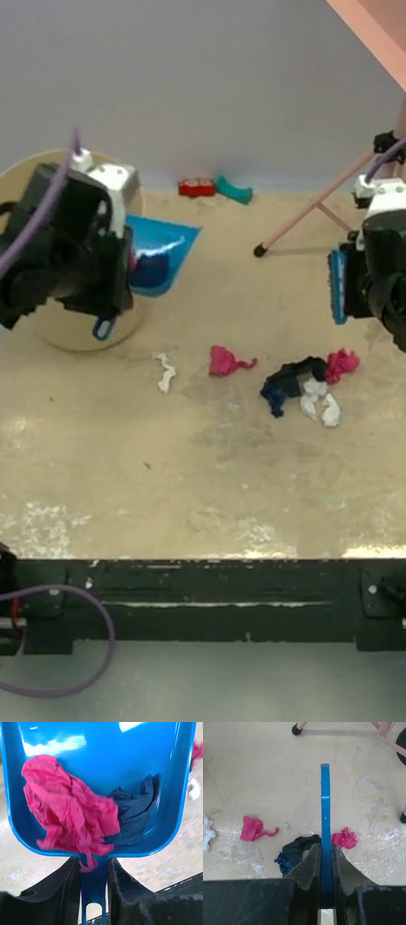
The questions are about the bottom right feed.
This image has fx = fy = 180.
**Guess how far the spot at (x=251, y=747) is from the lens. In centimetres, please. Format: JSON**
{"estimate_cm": 43.6}

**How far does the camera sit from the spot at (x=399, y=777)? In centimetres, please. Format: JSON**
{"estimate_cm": 38.5}

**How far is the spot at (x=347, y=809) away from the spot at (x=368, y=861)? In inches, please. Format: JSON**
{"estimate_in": 4.8}

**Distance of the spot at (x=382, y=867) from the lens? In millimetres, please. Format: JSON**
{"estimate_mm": 369}

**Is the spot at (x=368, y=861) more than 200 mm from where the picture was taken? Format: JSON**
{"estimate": true}

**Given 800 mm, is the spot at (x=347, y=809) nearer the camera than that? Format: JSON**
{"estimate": true}

